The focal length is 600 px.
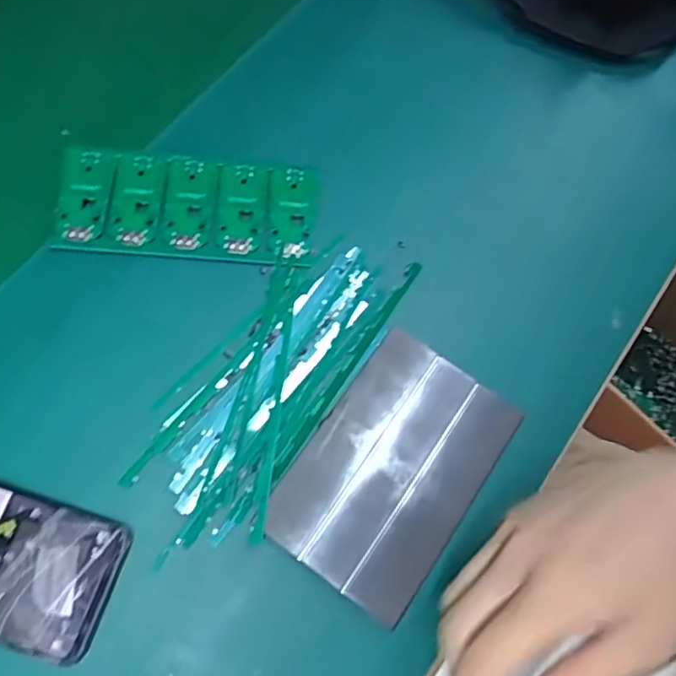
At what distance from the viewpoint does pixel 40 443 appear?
36.0 cm

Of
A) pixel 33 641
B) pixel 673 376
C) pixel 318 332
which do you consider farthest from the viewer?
pixel 673 376

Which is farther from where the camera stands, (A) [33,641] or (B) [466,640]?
(A) [33,641]

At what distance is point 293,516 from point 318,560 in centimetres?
2.8

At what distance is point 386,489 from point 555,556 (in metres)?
0.12

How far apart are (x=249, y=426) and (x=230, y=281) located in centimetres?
9.7

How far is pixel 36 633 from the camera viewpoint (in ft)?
1.03

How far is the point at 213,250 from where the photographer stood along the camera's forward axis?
1.296ft

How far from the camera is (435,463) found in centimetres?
36.2

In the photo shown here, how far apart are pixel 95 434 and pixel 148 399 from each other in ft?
0.12

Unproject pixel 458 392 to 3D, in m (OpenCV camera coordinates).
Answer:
(0.075, 0.034, 0.372)

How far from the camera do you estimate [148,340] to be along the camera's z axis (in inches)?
15.12

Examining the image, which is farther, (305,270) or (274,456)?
(305,270)

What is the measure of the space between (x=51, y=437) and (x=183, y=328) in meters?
0.10

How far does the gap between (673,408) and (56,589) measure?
1056 millimetres

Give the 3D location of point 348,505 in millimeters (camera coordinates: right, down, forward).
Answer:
(6, 98, 351)

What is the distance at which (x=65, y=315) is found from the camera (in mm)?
381

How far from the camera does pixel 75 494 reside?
0.35 m

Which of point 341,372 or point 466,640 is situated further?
point 341,372

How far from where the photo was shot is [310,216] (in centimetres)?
41.1

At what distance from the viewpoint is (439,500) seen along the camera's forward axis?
0.36 meters

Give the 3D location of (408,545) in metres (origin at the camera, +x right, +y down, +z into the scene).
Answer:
(0.041, 0.120, 0.349)

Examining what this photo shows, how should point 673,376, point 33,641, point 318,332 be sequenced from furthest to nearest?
point 673,376 > point 318,332 > point 33,641
